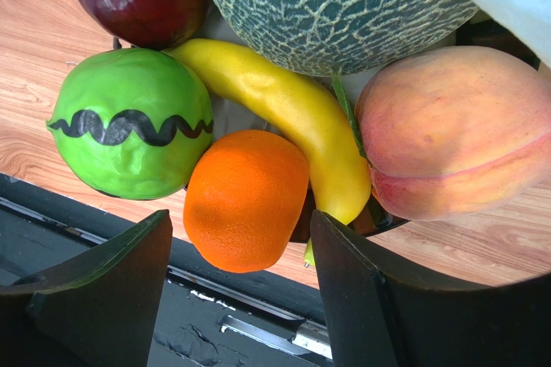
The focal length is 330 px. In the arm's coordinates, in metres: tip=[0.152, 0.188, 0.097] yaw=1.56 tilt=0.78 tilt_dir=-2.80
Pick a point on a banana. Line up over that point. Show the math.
Banana: pixel (294, 107)
Going straight down, the gripper lands at: (239, 220)
Error right in the picture ≈ 0.017 m
Error up in the picture ≈ 0.051 m
Picture right, in the arm's axes = (cos(yaw), sin(yaw)) = (cos(1.56), sin(1.56)) = (0.011, 1.000)
Picture up, in the arm's axes = (-sin(yaw), cos(yaw)) = (-1.000, 0.011)
Move = error right · picture right + error up · picture up = 0.017 · (0.011, 1.000) + 0.051 · (-1.000, 0.011) = (-0.051, 0.018) m
Goal = tip + move = (0.152, 0.188) + (-0.051, 0.018) = (0.101, 0.206) m
Distance to move = √((-0.051)² + 0.018²) = 0.054 m
Already lined up (within 0.02 m)? 0.054 ≥ 0.02, so no
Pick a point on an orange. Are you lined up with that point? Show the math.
Orange: pixel (245, 200)
Going straight down, the gripper lands at: (239, 220)
Error right in the picture ≈ 0.004 m
Error up in the picture ≈ 0.010 m
Picture right, in the arm's axes = (cos(yaw), sin(yaw)) = (cos(1.56), sin(1.56)) = (0.011, 1.000)
Picture up, in the arm's axes = (-sin(yaw), cos(yaw)) = (-1.000, 0.011)
Move = error right · picture right + error up · picture up = 0.004 · (0.011, 1.000) + 0.010 · (-1.000, 0.011) = (-0.010, 0.004) m
Goal = tip + move = (0.152, 0.188) + (-0.010, 0.004) = (0.142, 0.192) m
Distance to move = √((-0.010)² + 0.004²) = 0.011 m
Lined up (within 0.02 m)? 0.011 < 0.02, so yes
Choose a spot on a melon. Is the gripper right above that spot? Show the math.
Melon: pixel (348, 23)
Going straight down, the gripper lands at: (239, 220)
Error right in the picture ≈ 0.045 m
Error up in the picture ≈ 0.073 m
Picture right, in the arm's axes = (cos(yaw), sin(yaw)) = (cos(1.56), sin(1.56)) = (0.011, 1.000)
Picture up, in the arm's axes = (-sin(yaw), cos(yaw)) = (-1.000, 0.011)
Move = error right · picture right + error up · picture up = 0.045 · (0.011, 1.000) + 0.073 · (-1.000, 0.011) = (-0.073, 0.046) m
Goal = tip + move = (0.152, 0.188) + (-0.073, 0.046) = (0.079, 0.234) m
Distance to move = √((-0.073)² + 0.046²) = 0.086 m
Lined up (within 0.02 m)? 0.086 ≥ 0.02, so no
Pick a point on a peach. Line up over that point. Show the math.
Peach: pixel (462, 130)
Going straight down, the gripper lands at: (239, 220)
Error right in the picture ≈ 0.084 m
Error up in the picture ≈ 0.040 m
Picture right, in the arm's axes = (cos(yaw), sin(yaw)) = (cos(1.56), sin(1.56)) = (0.011, 1.000)
Picture up, in the arm's axes = (-sin(yaw), cos(yaw)) = (-1.000, 0.011)
Move = error right · picture right + error up · picture up = 0.084 · (0.011, 1.000) + 0.040 · (-1.000, 0.011) = (-0.039, 0.084) m
Goal = tip + move = (0.152, 0.188) + (-0.039, 0.084) = (0.113, 0.272) m
Distance to move = √((-0.039)² + 0.084²) = 0.093 m
Already lined up (within 0.02 m)? 0.093 ≥ 0.02, so no
